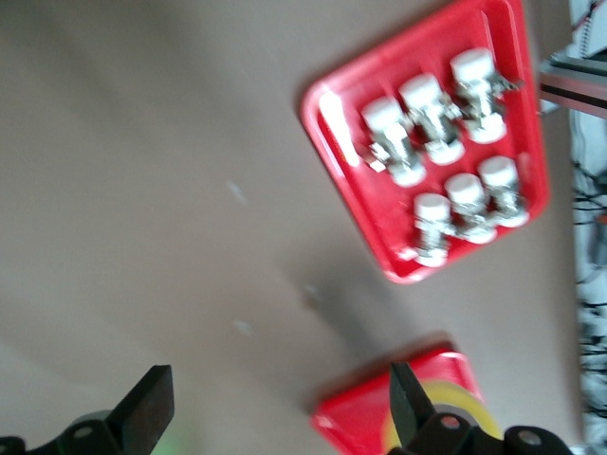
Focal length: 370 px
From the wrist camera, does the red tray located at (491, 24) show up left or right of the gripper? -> Hmm, right.
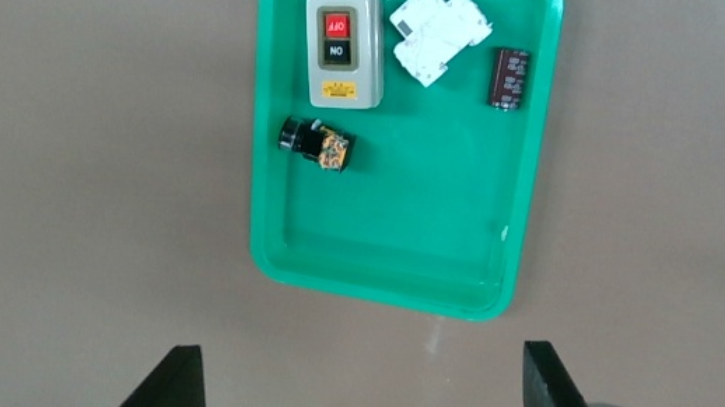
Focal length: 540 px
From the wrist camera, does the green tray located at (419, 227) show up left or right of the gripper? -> Hmm, right.
